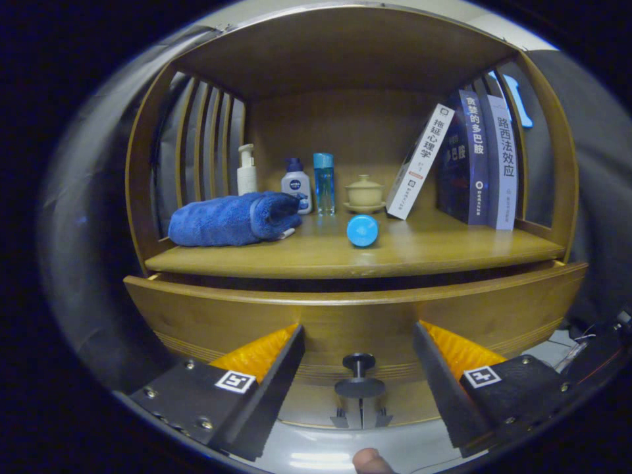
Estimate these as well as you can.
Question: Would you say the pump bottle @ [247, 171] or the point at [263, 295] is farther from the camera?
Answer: pump bottle @ [247, 171]

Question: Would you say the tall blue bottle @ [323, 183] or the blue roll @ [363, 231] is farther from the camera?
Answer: tall blue bottle

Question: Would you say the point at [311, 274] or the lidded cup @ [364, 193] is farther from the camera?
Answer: lidded cup @ [364, 193]

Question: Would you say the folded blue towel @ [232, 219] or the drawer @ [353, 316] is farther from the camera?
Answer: folded blue towel

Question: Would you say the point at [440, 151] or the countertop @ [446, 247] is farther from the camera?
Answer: point at [440, 151]

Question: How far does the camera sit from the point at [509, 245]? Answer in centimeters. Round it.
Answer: 17

